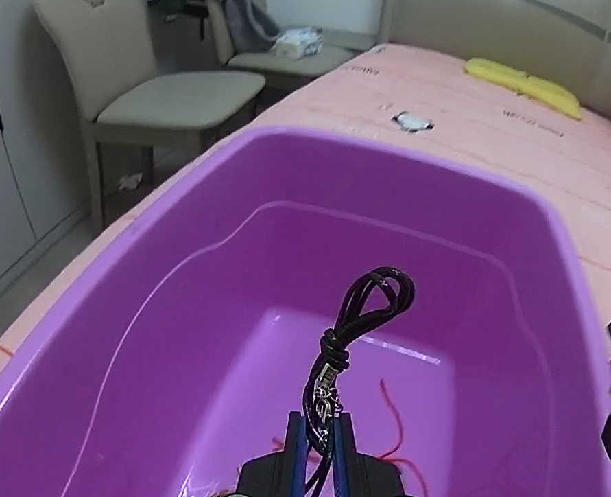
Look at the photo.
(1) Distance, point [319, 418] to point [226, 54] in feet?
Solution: 5.0 ft
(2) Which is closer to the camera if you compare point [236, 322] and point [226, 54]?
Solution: Point [236, 322]
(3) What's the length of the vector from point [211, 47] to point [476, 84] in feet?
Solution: 3.7 ft
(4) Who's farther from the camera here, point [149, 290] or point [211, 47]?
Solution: Point [211, 47]
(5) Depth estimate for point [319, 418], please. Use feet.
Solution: 0.4 ft
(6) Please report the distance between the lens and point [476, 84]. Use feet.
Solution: 4.3 ft
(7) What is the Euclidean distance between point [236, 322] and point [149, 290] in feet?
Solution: 0.5 ft
